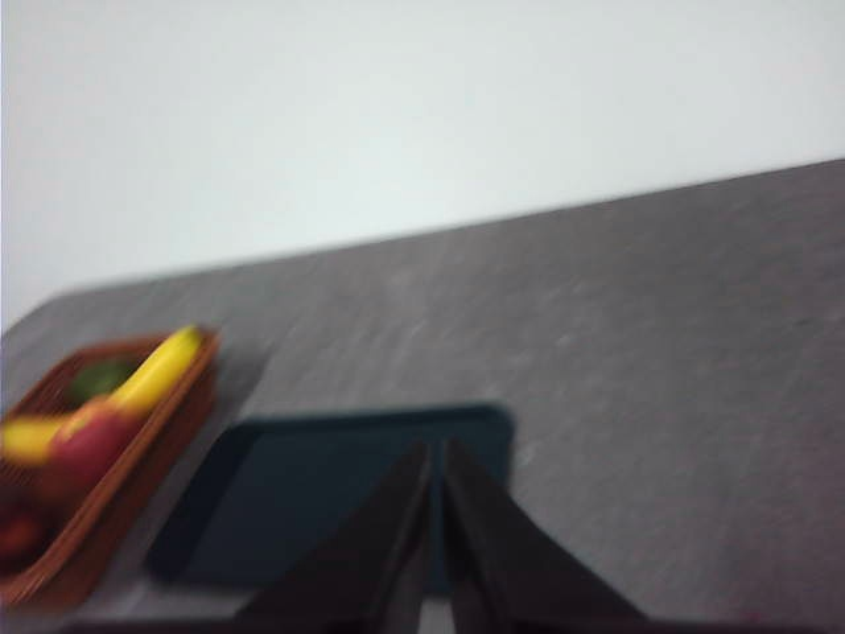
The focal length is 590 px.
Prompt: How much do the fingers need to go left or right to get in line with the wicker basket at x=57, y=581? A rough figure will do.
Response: Left by 25 centimeters.

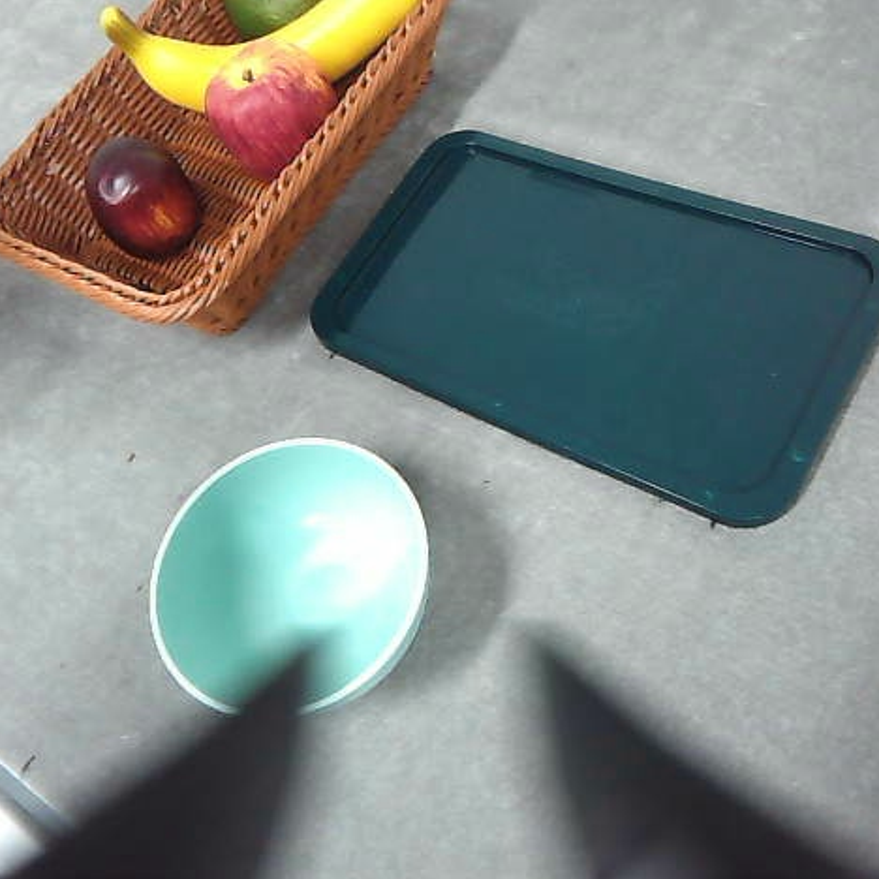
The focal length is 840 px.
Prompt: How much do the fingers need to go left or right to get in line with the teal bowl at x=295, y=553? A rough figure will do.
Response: Left by 6 centimeters.

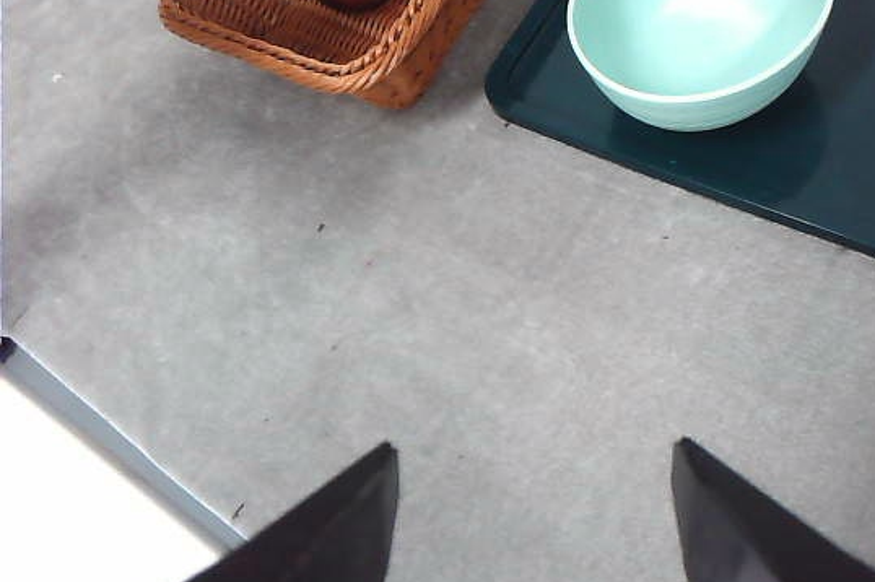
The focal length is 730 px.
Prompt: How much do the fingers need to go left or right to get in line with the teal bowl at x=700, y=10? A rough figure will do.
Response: Right by 9 centimeters.

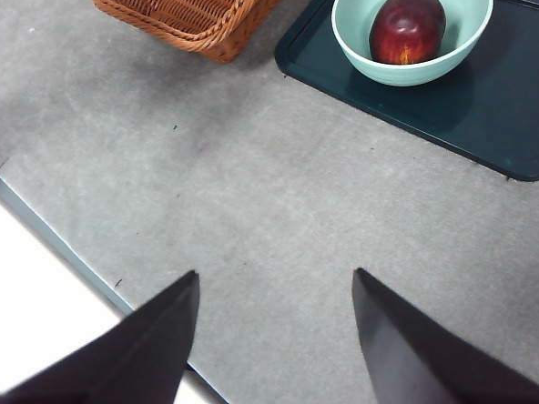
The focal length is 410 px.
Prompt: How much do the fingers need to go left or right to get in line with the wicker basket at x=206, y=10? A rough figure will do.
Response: Left by 8 centimeters.

